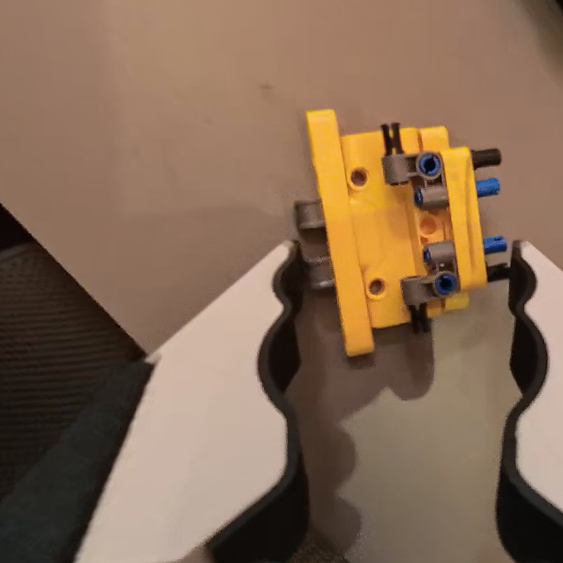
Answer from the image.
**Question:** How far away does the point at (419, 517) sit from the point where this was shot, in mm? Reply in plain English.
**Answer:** The depth of the point at (419, 517) is 168 mm.

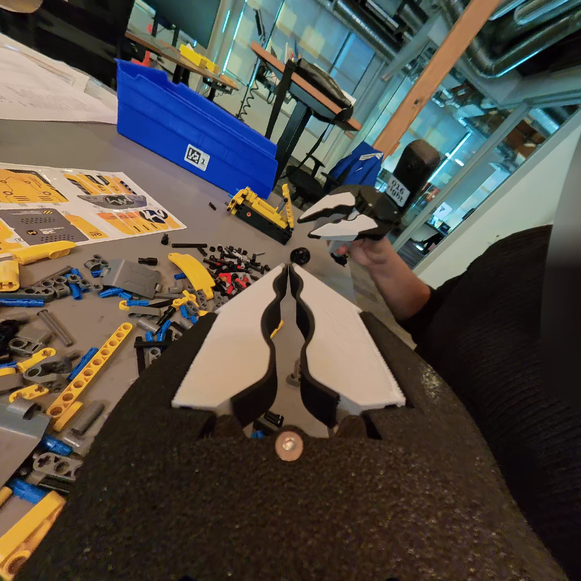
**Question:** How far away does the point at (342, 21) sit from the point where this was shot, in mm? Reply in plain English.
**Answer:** The depth of the point at (342, 21) is 4778 mm.

